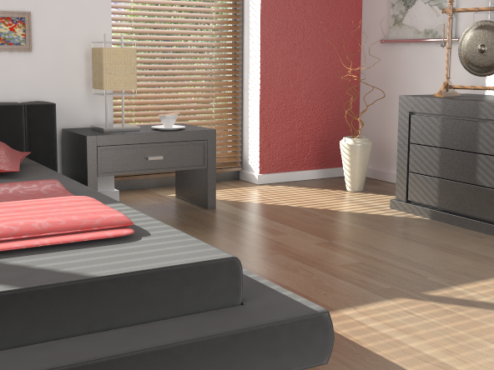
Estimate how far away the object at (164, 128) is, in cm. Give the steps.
Opposite edges: (151, 128), (185, 126)
Actual span: about 18.0 cm
Span in pixels = sqrt((185 - 151)^2 + (128 - 126)^2) = 34 px
Focal length: about 740 px
Distance from the camera = focal length * actual span / span in pixels = 740 * 18.0 / 34 = 391.8 cm
